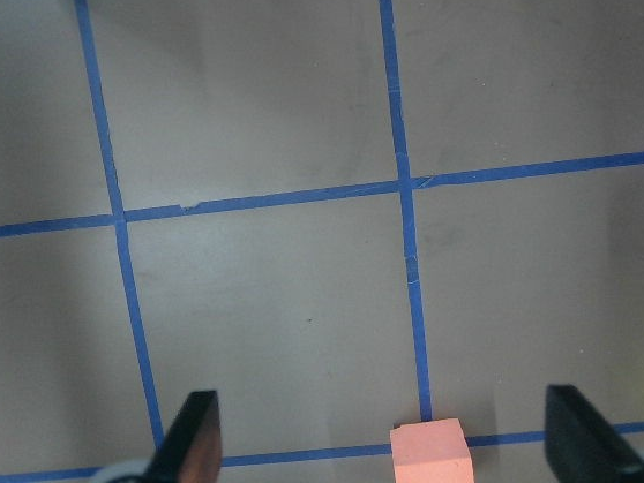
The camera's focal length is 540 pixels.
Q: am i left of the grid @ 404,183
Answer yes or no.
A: Yes.
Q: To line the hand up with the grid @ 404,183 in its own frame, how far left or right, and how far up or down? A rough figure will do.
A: Right 2 in, up 2 in.
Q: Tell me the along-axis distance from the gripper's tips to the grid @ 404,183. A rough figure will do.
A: 11 in.
